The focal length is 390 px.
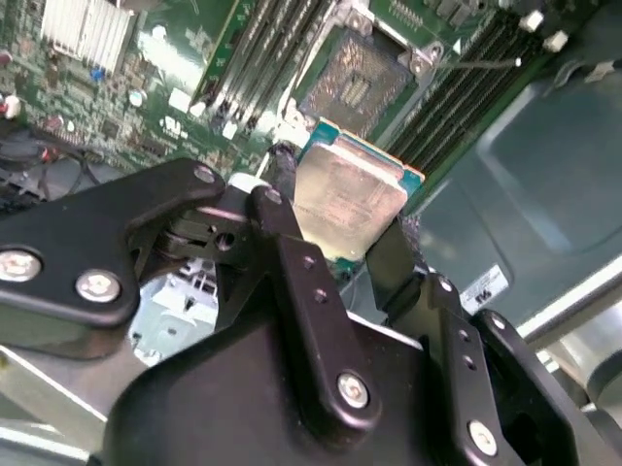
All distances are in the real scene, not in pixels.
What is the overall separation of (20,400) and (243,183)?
0.076 m

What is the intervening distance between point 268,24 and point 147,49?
0.079 meters

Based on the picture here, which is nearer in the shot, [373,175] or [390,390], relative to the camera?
[390,390]

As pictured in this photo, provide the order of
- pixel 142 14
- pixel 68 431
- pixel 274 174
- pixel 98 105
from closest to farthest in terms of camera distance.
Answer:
pixel 68 431 < pixel 274 174 < pixel 142 14 < pixel 98 105

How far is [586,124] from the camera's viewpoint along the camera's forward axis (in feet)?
0.637

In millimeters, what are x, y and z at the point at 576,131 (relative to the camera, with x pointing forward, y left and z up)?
(198, -139, 52)

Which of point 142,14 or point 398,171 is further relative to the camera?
point 142,14

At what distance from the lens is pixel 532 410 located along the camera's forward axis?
0.091 meters

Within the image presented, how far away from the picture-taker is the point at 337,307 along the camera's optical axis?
0.078 meters

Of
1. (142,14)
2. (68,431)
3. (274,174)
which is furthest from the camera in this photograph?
(142,14)

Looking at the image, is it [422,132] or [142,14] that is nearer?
[142,14]

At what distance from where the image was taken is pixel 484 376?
0.083 metres

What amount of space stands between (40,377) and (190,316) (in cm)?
21.2

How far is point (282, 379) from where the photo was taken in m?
0.066

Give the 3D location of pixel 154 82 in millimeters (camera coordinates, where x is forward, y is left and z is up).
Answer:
(251, 102, 98)

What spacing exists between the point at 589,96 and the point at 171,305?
10.75 inches

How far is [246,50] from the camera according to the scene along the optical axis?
0.234 meters

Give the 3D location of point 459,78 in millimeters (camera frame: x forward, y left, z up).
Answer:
(242, -95, 97)

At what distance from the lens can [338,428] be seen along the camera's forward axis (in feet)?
0.186

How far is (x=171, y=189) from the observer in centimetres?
9.1

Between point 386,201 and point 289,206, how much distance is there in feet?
0.159

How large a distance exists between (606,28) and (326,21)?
15.4 centimetres

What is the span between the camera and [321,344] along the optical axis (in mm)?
67
